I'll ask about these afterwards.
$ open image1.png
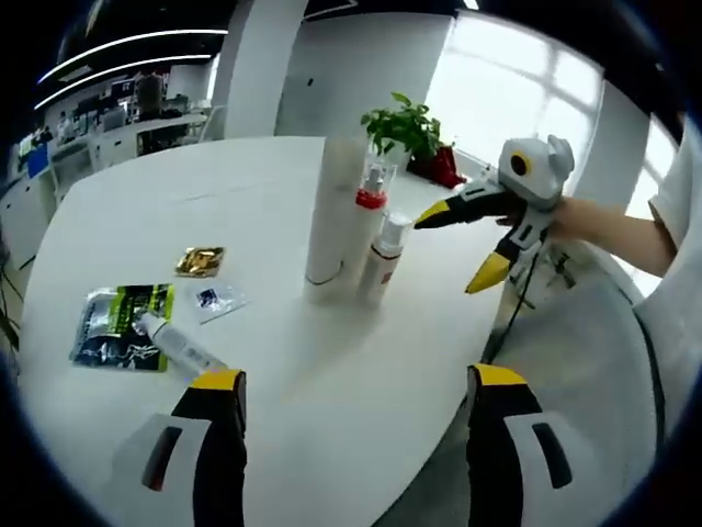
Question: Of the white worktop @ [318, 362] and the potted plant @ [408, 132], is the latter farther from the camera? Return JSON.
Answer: {"value": true}

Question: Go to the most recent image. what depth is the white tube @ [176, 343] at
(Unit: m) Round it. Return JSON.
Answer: {"value_m": 0.15}

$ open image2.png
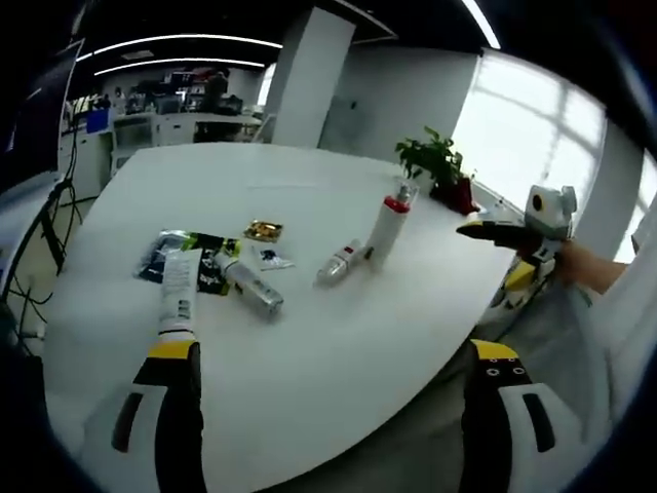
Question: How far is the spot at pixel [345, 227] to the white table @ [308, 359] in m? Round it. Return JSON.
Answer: {"value_m": 0.33}

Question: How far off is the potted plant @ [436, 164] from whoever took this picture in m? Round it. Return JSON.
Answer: {"value_m": 0.91}

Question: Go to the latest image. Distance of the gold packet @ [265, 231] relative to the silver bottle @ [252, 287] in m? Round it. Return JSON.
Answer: {"value_m": 0.17}

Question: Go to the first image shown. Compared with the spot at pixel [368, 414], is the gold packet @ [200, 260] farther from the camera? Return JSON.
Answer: {"value": true}

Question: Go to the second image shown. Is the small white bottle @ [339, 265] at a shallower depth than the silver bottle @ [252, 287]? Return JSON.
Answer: {"value": false}

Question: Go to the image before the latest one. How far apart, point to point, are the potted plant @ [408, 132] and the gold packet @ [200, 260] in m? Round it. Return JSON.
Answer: {"value_m": 0.89}

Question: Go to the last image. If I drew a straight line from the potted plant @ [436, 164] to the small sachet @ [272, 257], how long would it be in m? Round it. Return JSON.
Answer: {"value_m": 0.93}

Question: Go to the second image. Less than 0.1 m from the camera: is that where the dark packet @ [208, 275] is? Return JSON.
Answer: {"value": false}

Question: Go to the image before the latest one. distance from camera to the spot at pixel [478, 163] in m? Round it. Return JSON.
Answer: {"value_m": 1.92}

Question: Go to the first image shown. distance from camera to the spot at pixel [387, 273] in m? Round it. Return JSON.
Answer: {"value_m": 0.26}

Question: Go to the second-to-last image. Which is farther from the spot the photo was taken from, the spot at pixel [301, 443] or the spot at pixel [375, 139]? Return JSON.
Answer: {"value": "spot at pixel [375, 139]"}

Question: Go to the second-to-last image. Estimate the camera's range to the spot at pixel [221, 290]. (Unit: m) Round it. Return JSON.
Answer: {"value_m": 0.25}

